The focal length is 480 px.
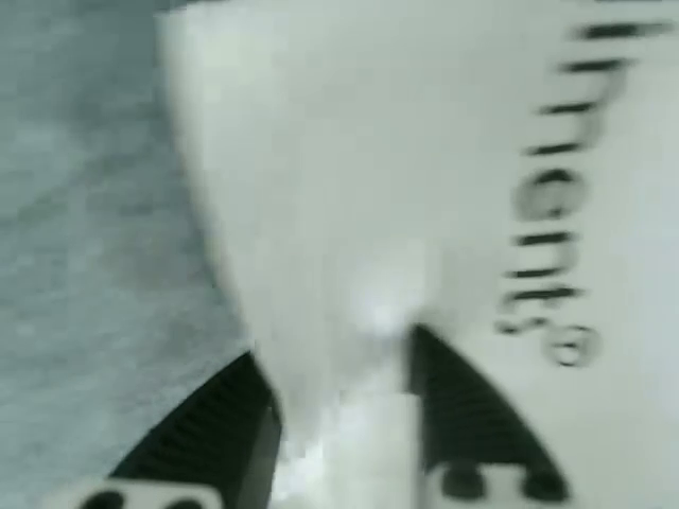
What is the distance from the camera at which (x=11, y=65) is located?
3.01 inches

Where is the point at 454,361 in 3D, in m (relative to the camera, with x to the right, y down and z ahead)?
(0.027, 0.024, 0.110)

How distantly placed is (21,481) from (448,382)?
120mm

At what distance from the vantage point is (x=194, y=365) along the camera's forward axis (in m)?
0.112

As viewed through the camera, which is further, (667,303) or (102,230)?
(667,303)

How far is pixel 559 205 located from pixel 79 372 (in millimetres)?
113

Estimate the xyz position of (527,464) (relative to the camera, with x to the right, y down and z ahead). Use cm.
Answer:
(3.2, 3.5, 8.1)

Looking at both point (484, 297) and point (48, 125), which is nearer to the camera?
point (48, 125)

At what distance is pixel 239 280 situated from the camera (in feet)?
0.337

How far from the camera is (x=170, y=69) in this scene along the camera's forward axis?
0.260 ft

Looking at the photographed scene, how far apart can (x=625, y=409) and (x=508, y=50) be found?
0.102 metres

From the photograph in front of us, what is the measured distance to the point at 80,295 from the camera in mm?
99

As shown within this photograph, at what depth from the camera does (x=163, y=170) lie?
87 millimetres

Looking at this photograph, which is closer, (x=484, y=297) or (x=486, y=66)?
(x=486, y=66)

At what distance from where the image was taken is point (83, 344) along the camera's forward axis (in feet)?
0.347

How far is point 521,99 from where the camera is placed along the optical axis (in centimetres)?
8.9
